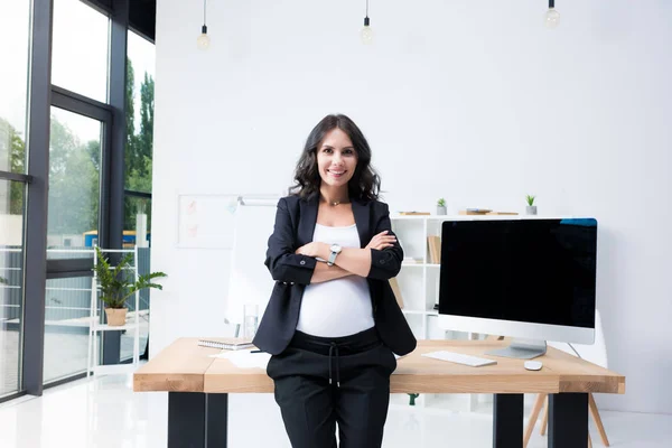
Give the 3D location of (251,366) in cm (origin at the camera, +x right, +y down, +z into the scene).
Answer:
(-28, 48, 193)

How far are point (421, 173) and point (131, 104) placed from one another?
9.92ft

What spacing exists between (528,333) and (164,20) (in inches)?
179

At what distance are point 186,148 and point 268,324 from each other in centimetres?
372

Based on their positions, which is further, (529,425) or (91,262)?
(91,262)

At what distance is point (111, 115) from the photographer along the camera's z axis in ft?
18.5

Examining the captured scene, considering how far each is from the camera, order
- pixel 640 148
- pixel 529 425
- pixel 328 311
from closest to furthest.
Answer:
pixel 328 311
pixel 529 425
pixel 640 148

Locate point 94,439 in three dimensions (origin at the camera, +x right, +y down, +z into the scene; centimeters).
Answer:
(-150, 134, 359)

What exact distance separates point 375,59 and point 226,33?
54.8 inches

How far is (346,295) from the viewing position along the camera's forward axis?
1.83 m

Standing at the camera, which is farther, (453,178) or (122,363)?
(122,363)

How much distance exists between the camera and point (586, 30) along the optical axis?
454cm

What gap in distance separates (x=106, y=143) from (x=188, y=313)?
6.06ft

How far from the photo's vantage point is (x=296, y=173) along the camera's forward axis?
6.79ft

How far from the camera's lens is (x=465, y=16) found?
4.74 metres

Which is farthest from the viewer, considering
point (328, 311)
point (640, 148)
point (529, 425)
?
point (640, 148)

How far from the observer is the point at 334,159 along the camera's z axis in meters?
1.91

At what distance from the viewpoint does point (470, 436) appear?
3709mm

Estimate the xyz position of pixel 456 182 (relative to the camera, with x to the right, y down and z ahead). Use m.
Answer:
(0.98, -0.34, 4.73)

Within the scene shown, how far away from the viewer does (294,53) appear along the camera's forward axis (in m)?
5.07

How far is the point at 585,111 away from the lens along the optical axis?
4531 millimetres

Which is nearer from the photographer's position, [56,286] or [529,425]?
[529,425]

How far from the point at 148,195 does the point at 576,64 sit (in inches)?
166
